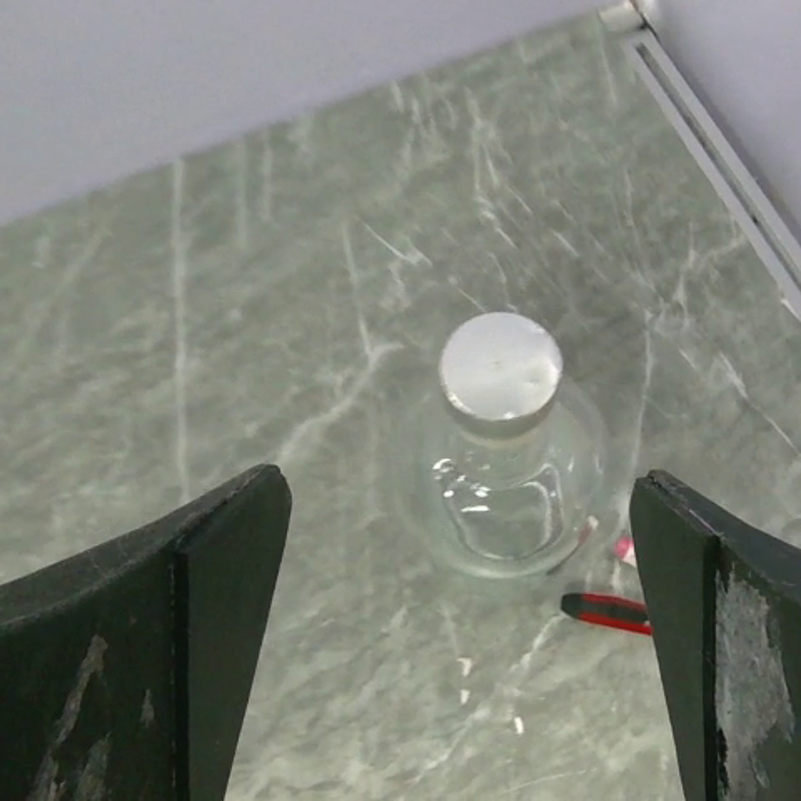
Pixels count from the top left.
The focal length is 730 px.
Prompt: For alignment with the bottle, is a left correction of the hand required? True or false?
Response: False.

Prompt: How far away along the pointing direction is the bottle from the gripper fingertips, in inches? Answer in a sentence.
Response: Looking down the gripper's axis, the fingertips are behind the bottle by 1.8 inches.

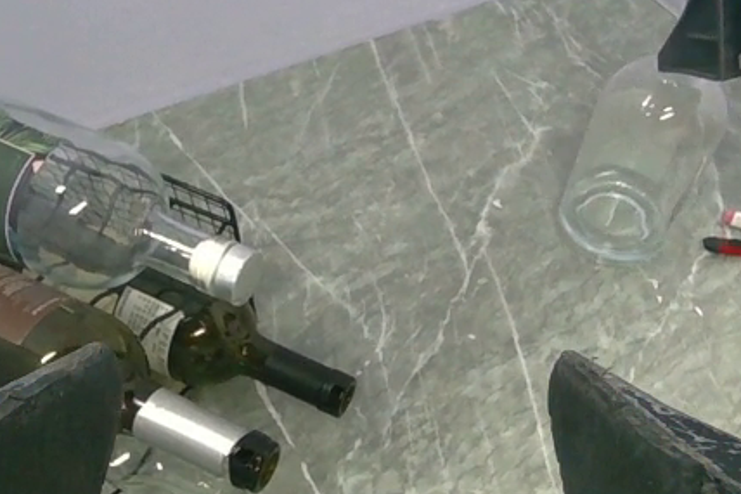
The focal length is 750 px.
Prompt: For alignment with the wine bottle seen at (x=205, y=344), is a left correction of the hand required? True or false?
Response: True.

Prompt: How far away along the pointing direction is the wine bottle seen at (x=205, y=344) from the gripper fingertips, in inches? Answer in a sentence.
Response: Looking down the gripper's axis, the fingertips are behind the wine bottle seen at (x=205, y=344) by 7.7 inches.

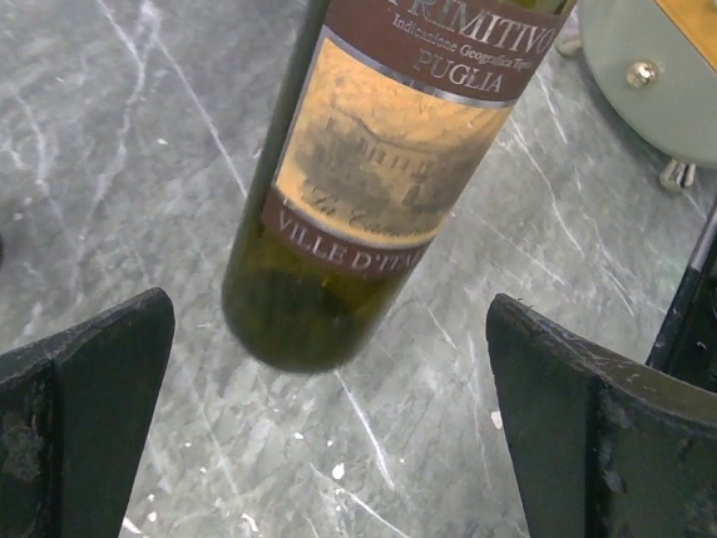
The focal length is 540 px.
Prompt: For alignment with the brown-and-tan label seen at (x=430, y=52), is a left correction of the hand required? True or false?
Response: False.

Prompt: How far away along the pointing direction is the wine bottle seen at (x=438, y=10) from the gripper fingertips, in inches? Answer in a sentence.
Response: Looking down the gripper's axis, the fingertips are behind the wine bottle seen at (x=438, y=10) by 2.0 inches.

